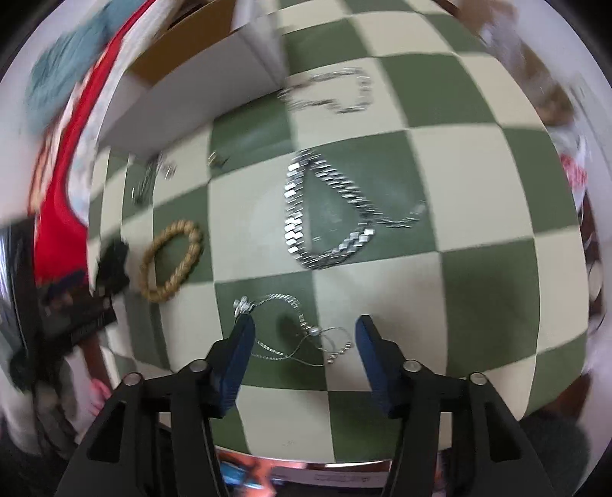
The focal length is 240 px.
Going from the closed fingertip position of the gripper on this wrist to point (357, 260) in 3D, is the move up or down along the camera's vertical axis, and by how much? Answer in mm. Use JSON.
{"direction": "up", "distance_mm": 36}

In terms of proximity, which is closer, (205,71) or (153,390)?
(153,390)

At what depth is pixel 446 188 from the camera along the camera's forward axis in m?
0.11

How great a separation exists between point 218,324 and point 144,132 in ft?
0.73

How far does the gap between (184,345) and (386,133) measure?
0.21 meters

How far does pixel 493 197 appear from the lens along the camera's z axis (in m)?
0.10

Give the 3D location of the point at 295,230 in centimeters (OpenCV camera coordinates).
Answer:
(-0.5, -1.7, 13.8)

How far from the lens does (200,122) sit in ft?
0.56

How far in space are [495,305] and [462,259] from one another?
0.04 m

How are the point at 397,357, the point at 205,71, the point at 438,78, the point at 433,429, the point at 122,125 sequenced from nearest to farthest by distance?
the point at 433,429 → the point at 397,357 → the point at 438,78 → the point at 205,71 → the point at 122,125

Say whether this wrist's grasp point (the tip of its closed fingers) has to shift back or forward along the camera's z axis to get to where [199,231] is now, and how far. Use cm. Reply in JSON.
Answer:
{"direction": "forward", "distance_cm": 3.4}

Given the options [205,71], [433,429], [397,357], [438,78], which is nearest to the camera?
[433,429]

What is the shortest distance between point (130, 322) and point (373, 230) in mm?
253

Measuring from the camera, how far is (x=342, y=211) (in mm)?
130

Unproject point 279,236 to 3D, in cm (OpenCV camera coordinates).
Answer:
(-1.5, -1.4, 14.2)

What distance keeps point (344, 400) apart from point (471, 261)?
11.0 cm

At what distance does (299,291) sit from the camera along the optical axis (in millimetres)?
137

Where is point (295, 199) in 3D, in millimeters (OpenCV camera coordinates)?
(-5, -36, 139)

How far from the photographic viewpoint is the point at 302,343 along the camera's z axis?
135 mm

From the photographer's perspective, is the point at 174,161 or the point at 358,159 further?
the point at 174,161

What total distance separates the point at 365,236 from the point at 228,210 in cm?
9.3

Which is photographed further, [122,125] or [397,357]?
[122,125]

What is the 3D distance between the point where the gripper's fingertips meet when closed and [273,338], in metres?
0.03

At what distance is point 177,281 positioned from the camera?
0.554ft

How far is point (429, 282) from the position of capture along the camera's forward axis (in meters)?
0.11

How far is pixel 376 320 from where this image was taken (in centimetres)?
12.2

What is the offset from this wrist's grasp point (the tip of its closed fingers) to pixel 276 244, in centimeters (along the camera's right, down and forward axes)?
(-1.8, -4.6, 1.3)
